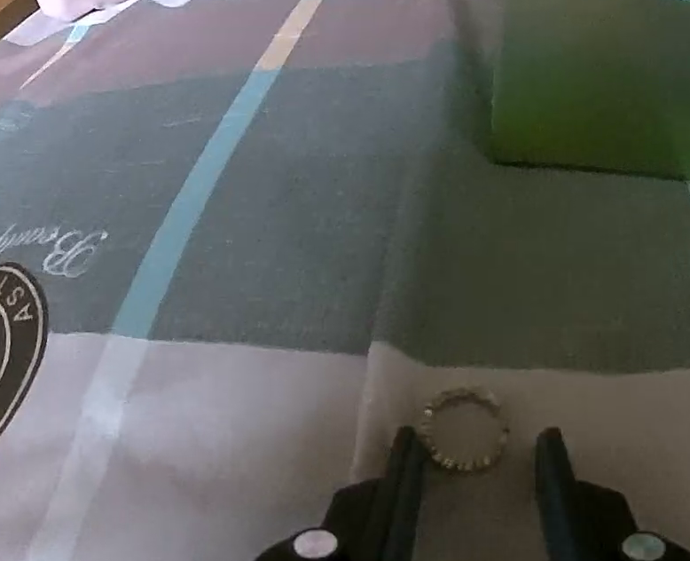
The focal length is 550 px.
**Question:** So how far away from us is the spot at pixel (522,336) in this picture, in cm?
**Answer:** 13.8 cm

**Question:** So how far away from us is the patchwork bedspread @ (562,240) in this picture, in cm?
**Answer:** 15.7 cm

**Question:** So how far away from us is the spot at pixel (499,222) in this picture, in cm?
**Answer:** 16.6 cm

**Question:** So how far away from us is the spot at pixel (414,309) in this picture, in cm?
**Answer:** 14.9 cm

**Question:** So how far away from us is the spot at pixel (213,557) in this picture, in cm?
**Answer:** 11.3 cm

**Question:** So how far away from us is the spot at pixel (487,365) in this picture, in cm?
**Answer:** 13.4 cm

